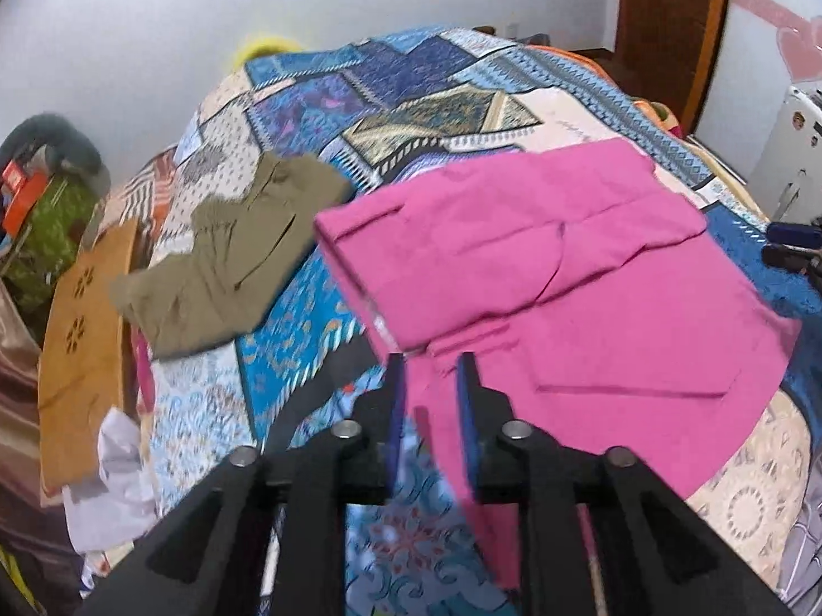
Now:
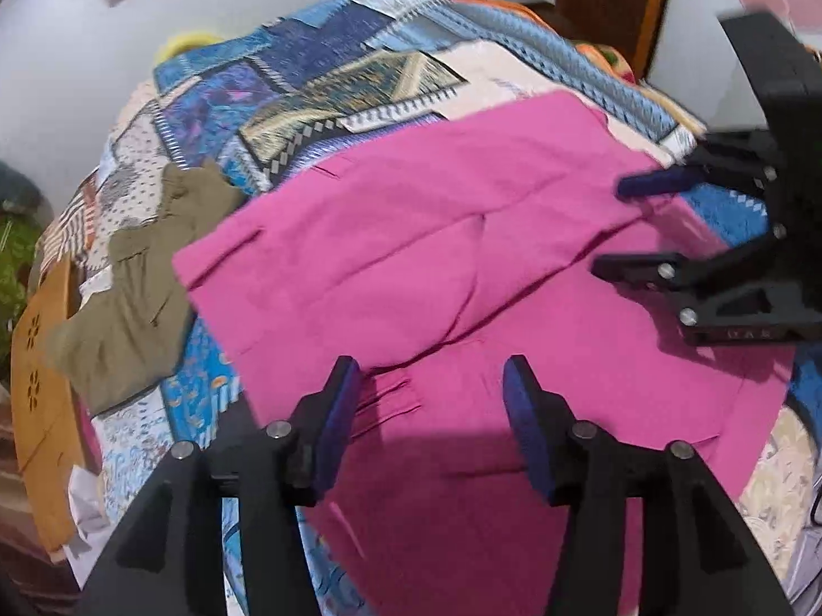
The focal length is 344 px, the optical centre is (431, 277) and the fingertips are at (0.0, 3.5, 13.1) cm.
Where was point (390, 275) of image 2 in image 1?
[498, 253]
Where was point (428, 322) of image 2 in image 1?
[524, 288]
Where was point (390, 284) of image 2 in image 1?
[498, 258]
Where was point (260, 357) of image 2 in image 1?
[397, 296]
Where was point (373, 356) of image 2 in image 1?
[485, 305]
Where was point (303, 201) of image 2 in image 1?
[433, 191]
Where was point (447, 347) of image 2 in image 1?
[537, 306]
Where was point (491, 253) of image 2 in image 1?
[569, 249]
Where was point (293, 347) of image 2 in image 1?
[425, 292]
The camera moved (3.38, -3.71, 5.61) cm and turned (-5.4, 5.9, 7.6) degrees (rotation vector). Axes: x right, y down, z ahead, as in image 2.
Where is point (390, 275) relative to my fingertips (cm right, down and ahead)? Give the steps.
In image 1: (498, 253)
Lens distortion: small
With the camera's turn undone = (498, 253) rotated by (5.4, -5.9, -7.6) degrees = (457, 214)
Parallax in x = 457 - 390 = 67 px
Pixels from centre = 457 - 431 = 26 px
Depth = (focal length * move right - pixels from centre * move ahead) / parallax = (344 * 3.38 - 26 * 5.61) / 67 = (1162.72 - 145.86) / 67 = 1016.86 / 67 = 15.2 cm
Right of the camera = (x - centre x) * depth / focal length = (390 - 431) * 15.2 / 344 = -1.8 cm
Down from the camera = (y - centre y) * depth / focal length = (275 - 277) * 15.2 / 344 = -0.1 cm
Offset = (right, down, depth) - fingertips = (-1.8, -0.1, 15.2) - (0.0, 3.5, 13.1) = (-1.8, -3.6, 2.1) cm
Between the fingers? no
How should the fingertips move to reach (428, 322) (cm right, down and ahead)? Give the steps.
In image 1: (524, 288)
Lens distortion: small
With the camera's turn undone = (524, 288) rotated by (5.4, -5.9, -7.6) degrees = (486, 246)
Parallax in y = 246 - 322 = -76 px
Pixels from centre = 246 - 277 = -31 px
Depth = (focal length * move down - pixels from centre * move ahead) / parallax = (344 * (-3.71) - (-31) * 5.61) / (-76) = (-1276.24 - (-173.91)) / (-76) = -1102.33 / (-76) = 14.5 cm
Right of the camera = (x - centre x) * depth / focal length = (428 - 431) * 14.5 / 344 = -0.1 cm
Down from the camera = (y - centre y) * depth / focal length = (322 - 277) * 14.5 / 344 = 1.9 cm
Offset = (right, down, depth) - fingertips = (-0.1, 1.9, 14.5) - (0.0, 3.5, 13.1) = (-0.1, -1.6, 1.4) cm
Between the fingers? no
